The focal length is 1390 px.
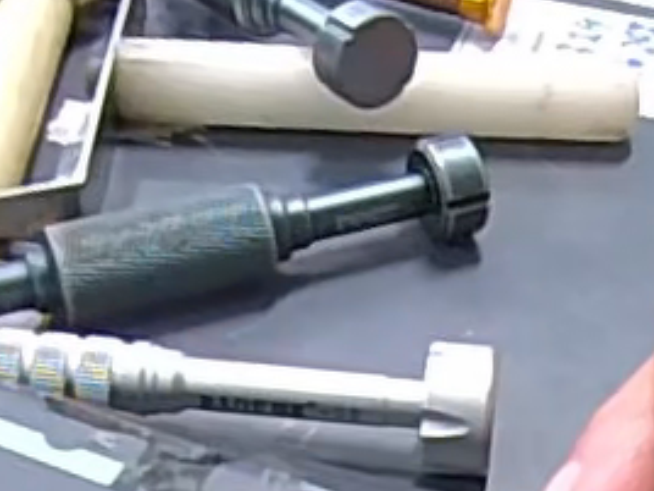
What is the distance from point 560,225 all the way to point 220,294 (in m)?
0.06

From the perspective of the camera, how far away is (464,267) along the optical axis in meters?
0.24

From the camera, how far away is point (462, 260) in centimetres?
24.0

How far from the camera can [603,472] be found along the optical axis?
0.17 metres

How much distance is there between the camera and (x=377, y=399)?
7.81 inches

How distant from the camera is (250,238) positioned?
224 mm

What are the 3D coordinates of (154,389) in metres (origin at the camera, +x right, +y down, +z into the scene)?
(-0.024, 0.021, 0.201)

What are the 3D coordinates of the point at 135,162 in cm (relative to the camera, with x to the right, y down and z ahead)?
(-3.5, -1.5, 26.1)

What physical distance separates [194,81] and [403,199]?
5.1cm

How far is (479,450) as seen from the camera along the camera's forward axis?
0.19 meters

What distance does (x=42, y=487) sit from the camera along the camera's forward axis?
17.8cm

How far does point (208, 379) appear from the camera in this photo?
20.1 centimetres

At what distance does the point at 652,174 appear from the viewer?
26.1 centimetres

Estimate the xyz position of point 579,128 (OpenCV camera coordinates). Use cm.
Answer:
(4.8, -2.2, 26.2)
